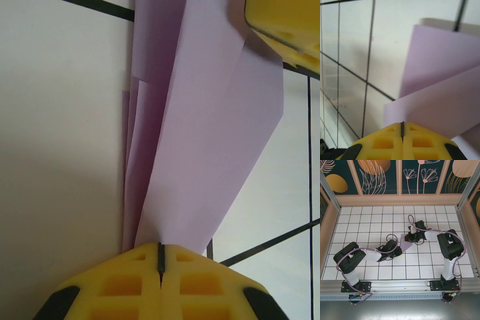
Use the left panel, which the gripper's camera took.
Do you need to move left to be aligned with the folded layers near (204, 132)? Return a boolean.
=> False
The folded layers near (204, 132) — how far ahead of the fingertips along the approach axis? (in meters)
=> Approximately 0.036m
